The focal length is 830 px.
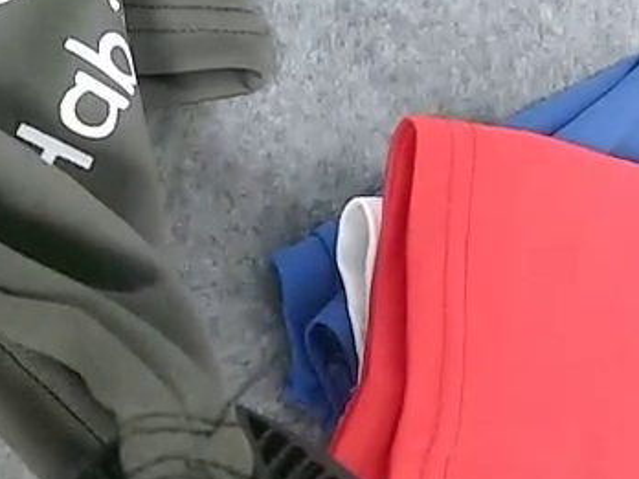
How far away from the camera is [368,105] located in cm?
26.9

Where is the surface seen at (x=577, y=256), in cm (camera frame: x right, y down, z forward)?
(7.6, 0.5, 25.0)

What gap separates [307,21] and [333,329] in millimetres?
95

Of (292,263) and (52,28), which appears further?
(292,263)

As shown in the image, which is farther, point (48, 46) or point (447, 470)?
point (447, 470)

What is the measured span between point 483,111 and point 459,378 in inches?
3.99

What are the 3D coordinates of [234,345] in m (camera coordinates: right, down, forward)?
(-0.026, 0.033, 0.254)

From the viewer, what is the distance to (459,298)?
0.23m

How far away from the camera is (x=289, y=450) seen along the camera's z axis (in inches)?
4.60

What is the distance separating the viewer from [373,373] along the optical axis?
0.23m

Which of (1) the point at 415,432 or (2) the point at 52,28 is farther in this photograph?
(1) the point at 415,432

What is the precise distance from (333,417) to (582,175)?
0.347ft

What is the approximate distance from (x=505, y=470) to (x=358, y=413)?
4.9 cm

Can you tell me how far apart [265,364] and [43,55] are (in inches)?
4.71

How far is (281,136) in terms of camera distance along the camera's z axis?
0.26 m

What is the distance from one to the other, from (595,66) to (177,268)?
16.9 centimetres

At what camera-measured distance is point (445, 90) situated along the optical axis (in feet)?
0.92

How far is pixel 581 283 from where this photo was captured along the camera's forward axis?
251mm

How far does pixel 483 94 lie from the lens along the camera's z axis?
0.942 feet

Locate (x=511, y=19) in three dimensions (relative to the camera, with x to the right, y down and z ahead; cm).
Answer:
(6.5, -7.4, 29.0)

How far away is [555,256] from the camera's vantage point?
0.809 feet
